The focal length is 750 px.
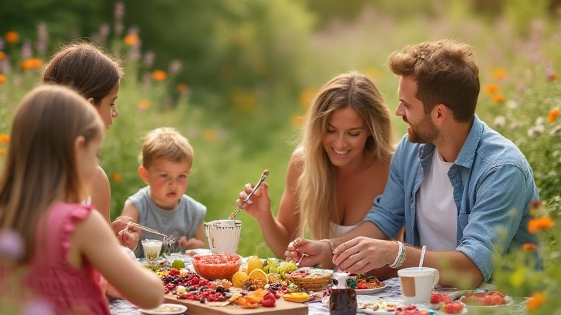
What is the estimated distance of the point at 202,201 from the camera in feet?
22.6

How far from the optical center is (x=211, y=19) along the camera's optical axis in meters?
13.7

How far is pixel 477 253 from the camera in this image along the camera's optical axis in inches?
125

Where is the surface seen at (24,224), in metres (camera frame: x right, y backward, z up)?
(-0.81, -2.32, -0.21)

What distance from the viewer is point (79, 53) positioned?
3.44 metres

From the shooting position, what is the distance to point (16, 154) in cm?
239

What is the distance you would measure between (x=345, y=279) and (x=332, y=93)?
141 centimetres

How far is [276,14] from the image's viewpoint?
15841mm

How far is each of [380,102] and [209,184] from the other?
129 inches

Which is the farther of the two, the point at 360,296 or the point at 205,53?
the point at 205,53

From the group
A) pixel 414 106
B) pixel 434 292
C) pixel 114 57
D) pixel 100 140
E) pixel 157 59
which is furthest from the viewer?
pixel 157 59

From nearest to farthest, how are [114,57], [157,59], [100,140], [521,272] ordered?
1. [521,272]
2. [100,140]
3. [114,57]
4. [157,59]

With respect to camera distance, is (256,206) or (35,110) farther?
(256,206)

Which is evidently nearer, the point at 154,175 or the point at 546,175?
the point at 154,175

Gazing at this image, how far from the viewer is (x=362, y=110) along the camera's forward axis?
4.01 meters

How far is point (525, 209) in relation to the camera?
3.47 m

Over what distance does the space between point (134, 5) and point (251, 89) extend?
3.46 m

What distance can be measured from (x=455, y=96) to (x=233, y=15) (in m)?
10.7

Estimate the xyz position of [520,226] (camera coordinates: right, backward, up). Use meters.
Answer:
(1.10, -3.53, -0.32)

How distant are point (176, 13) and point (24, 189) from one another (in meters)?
11.2

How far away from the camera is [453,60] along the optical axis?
3.55 m

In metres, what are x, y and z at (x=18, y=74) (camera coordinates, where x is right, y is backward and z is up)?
(-2.44, -6.79, 0.77)

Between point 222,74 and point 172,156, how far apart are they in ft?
36.3
